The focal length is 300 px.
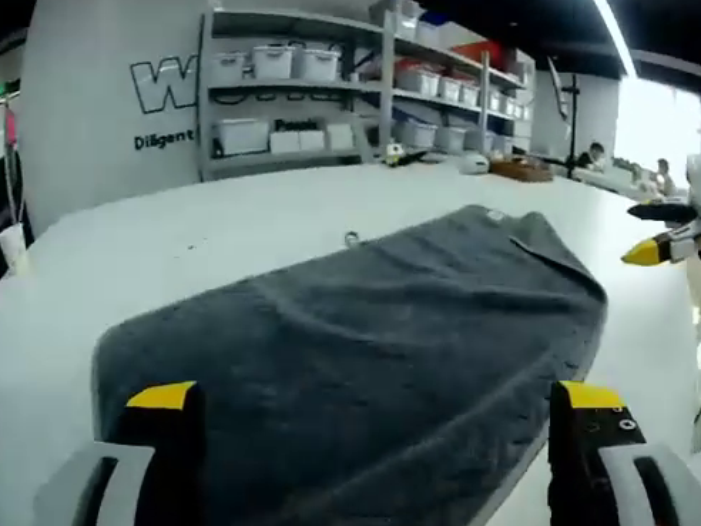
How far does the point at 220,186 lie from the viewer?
2.776ft

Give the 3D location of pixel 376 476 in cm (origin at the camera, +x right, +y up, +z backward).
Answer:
(1.2, -11.3, -13.0)

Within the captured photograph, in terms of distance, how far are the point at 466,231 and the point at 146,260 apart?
20.15 inches

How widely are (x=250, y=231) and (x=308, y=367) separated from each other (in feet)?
1.07

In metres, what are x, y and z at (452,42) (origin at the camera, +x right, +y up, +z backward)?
(1.371, 3.104, -3.233)

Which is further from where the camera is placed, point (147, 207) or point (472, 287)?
point (147, 207)

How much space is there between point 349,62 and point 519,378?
3.20m

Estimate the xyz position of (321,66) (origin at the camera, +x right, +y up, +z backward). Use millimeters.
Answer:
(-245, 1462, -1911)

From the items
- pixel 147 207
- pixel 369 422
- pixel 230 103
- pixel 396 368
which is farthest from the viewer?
pixel 230 103

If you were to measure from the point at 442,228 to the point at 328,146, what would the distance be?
2257mm

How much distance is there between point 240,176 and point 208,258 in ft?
7.70

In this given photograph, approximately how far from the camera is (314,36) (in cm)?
225.5

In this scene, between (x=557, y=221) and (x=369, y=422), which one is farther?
(x=557, y=221)

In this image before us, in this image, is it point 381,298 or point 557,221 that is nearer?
point 381,298

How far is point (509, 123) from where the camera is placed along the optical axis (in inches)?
158.82

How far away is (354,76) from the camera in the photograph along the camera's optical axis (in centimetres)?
233.9

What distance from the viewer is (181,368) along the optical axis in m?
0.20

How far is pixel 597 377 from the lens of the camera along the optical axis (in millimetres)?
180

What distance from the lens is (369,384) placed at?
0.20m

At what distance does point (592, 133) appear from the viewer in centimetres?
394.9

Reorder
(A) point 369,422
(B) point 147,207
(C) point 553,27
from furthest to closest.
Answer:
(C) point 553,27 > (B) point 147,207 > (A) point 369,422

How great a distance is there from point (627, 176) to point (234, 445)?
12.385ft

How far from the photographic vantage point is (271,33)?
205.7cm
